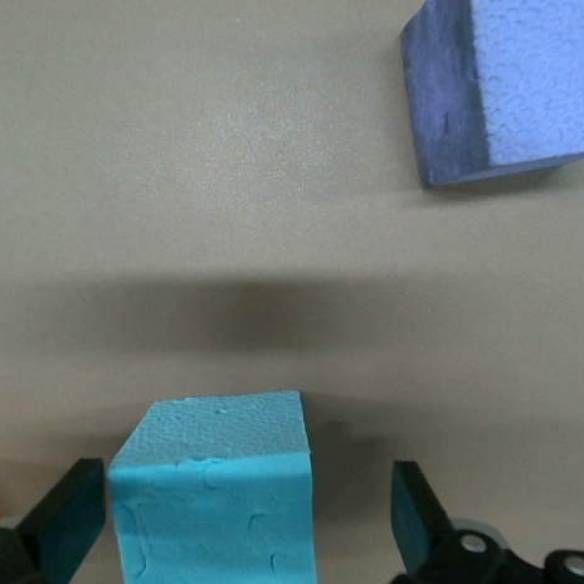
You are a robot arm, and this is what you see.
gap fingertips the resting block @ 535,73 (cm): 14.8
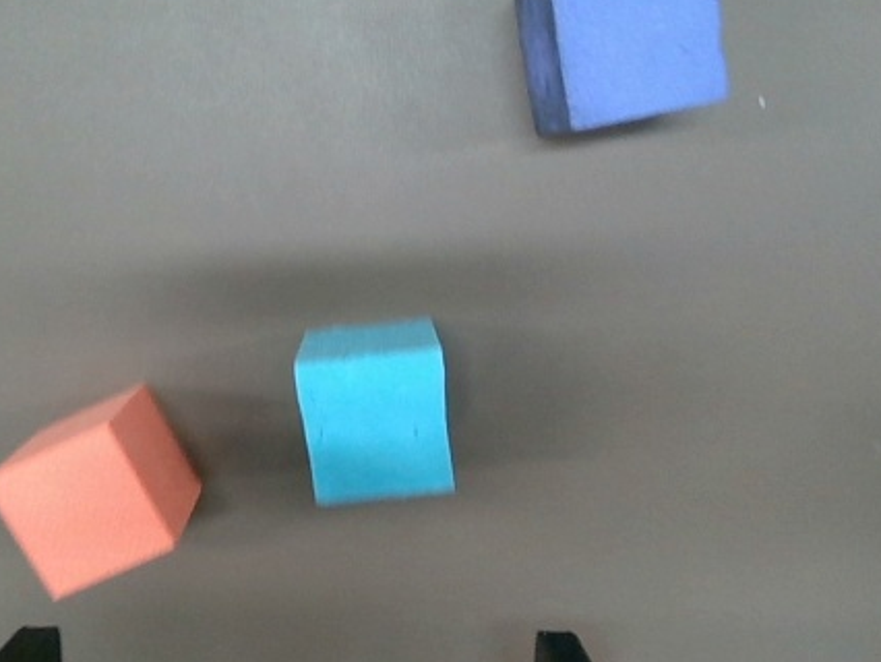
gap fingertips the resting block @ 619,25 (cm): 24.1
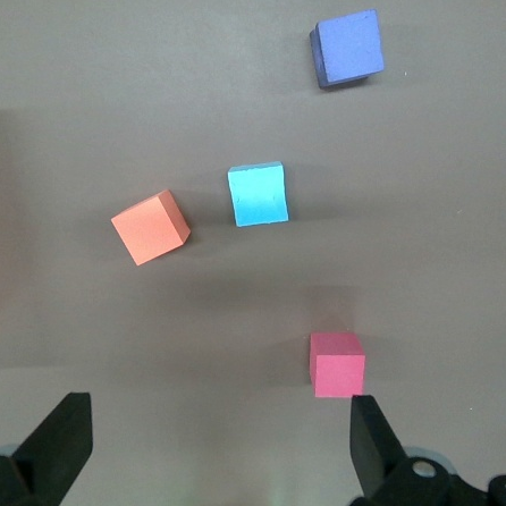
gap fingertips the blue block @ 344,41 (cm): 39.0
